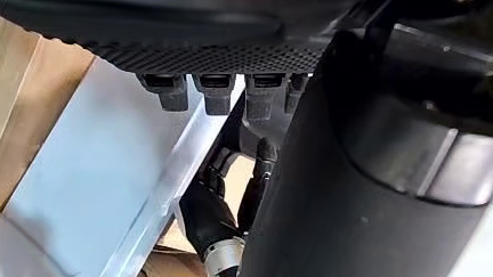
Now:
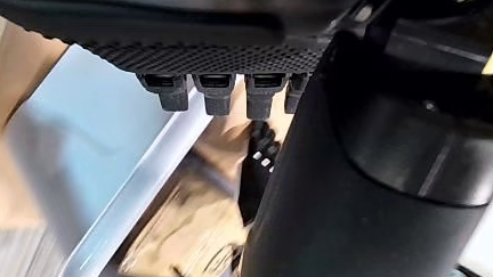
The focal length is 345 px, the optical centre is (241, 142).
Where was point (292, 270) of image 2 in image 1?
on the gripper
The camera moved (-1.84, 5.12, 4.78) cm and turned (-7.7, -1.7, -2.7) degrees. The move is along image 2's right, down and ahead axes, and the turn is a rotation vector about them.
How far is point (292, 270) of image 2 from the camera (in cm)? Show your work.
In image 1: it moves with the camera, so can't triangulate
Estimated depth: about 6.9 cm
